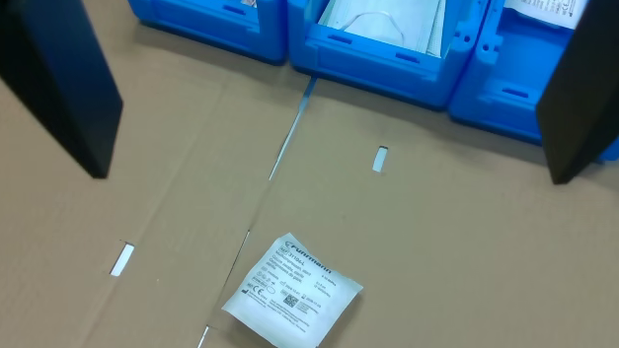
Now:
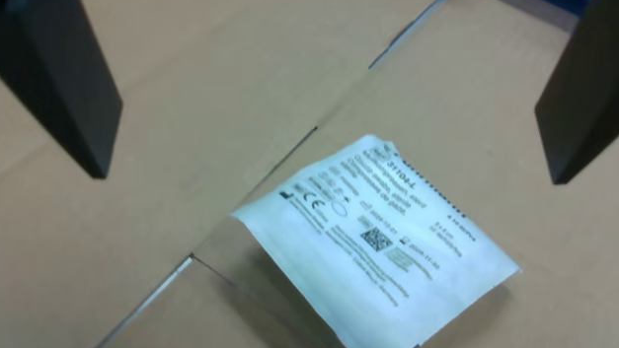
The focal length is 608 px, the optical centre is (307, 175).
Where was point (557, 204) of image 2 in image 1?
[381, 237]
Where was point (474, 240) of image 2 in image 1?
[335, 285]
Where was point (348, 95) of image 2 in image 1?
[261, 202]
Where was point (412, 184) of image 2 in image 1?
[302, 263]
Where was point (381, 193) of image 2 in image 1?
[288, 273]
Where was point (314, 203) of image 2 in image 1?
[258, 291]
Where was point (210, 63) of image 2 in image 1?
[181, 206]
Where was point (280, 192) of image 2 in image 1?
[242, 290]
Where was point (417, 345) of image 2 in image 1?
[316, 346]
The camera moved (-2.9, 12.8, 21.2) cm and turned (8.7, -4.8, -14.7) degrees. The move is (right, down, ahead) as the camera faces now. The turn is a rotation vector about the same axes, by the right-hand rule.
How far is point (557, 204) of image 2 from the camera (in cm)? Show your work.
Same point in image 1: (381, 237)
Lens distortion: small
Corrected for the turn = (381, 237) rotated by (-8.7, 4.8, 14.7) degrees = (405, 357)
Shift in y = 357 - 204 = 153 px
Pixels from centre = 357 - 175 = 182 px
Depth = (focal length * move down - pixels from centre * move ahead) / shift = (608 * 12.8 - 182 * 21.2) / 153 = (7782.4 - 3858.4) / 153 = 3924 / 153 = 25.6 cm
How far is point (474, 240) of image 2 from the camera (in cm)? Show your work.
Same point in image 1: (335, 285)
Lens distortion: small
Corrected for the turn = (335, 285) rotated by (-8.7, 4.8, 14.7) degrees = (346, 394)
Shift in y = 394 - 240 = 154 px
Pixels from centre = 394 - 175 = 219 px
Depth = (focal length * move down - pixels from centre * move ahead) / shift = (608 * 12.8 - 219 * 21.2) / 154 = (7782.4 - 4642.8) / 154 = 3139.6 / 154 = 20.4 cm
